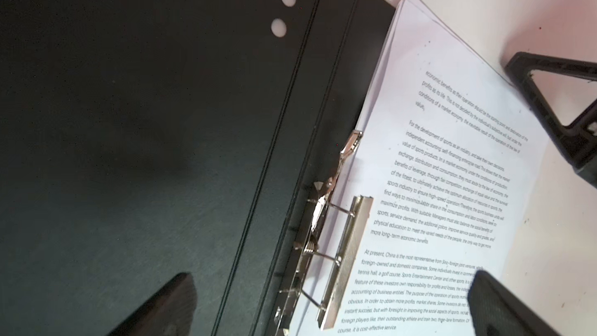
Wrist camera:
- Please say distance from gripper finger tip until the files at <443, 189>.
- 0.149 m in a straight line.
